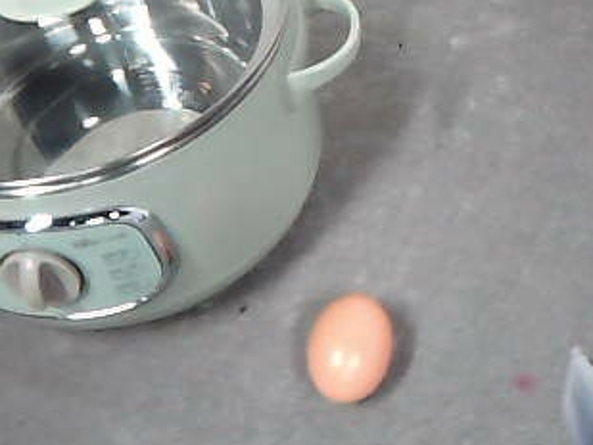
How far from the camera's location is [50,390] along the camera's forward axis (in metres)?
0.477

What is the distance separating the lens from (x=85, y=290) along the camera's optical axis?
42.5cm

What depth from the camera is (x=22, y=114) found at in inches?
20.97

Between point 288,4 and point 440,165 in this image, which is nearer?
point 288,4

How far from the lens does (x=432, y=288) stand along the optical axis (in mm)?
483

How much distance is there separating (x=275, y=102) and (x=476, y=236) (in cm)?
15.1

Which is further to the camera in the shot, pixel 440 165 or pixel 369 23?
pixel 369 23

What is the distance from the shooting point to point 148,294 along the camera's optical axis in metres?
0.435

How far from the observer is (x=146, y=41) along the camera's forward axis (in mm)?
536

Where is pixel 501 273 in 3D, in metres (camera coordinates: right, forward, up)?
(0.114, 0.483, -0.028)

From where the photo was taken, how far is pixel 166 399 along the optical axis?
46.5cm

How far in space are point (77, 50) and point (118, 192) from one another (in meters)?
0.176

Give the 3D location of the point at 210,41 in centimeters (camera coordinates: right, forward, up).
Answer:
(-5.2, 52.1, 11.0)

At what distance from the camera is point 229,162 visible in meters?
0.419

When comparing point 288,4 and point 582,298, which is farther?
point 582,298

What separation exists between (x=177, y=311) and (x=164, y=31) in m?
0.177

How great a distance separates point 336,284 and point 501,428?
0.121 m

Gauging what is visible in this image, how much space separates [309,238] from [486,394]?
13.9 cm

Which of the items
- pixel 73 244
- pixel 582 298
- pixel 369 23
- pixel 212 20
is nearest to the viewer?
pixel 73 244

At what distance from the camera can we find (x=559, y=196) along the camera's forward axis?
20.04 inches

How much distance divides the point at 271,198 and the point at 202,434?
0.128 meters

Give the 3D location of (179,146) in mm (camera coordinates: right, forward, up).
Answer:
(-54, 394, 35)

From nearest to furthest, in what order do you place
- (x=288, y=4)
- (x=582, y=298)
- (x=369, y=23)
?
(x=288, y=4), (x=582, y=298), (x=369, y=23)
